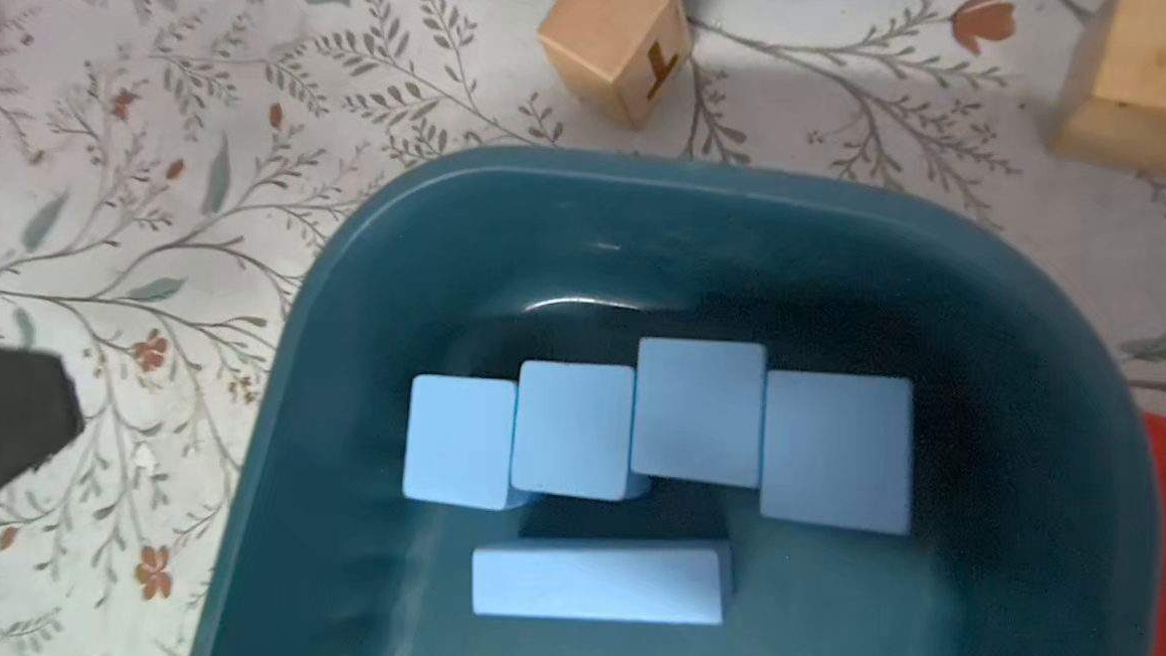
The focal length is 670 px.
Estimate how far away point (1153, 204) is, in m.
0.161
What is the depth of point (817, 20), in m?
0.195
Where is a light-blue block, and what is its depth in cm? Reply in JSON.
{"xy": [837, 461], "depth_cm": 14.5}
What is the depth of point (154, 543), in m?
0.243
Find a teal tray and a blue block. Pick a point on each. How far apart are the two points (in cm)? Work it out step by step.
Teal tray: at (971, 633), depth: about 14.8 cm
Blue block: at (576, 398), depth: about 16.5 cm
Gap in the image plane: about 9.9 cm
Depth gap = 16.5 - 14.8 = 1.7 cm
Straight-line distance = sqrt(gap in the image plane^2 + depth gap^2) = sqrt(9.9^2 + 1.7^2) = 10.0 cm
